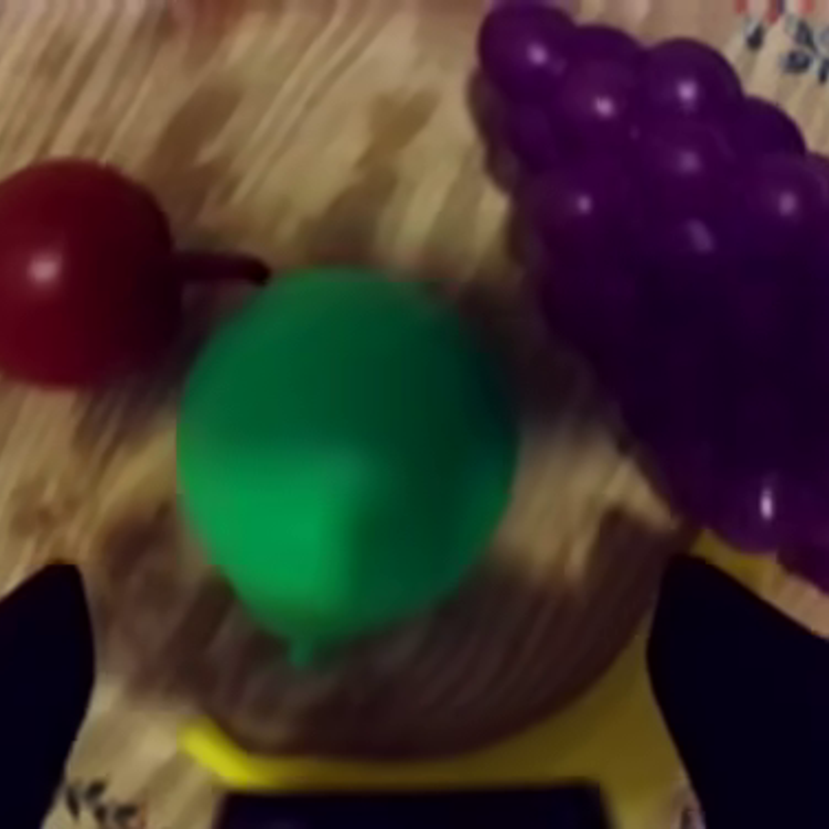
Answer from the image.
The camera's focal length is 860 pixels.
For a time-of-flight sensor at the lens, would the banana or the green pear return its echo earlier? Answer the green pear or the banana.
the green pear
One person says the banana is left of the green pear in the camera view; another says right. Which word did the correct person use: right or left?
right
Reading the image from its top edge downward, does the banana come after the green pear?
yes
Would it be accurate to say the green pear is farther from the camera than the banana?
no
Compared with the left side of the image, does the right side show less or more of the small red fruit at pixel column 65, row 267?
less
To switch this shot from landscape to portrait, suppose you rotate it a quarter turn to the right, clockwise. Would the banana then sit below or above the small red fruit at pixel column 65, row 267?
below
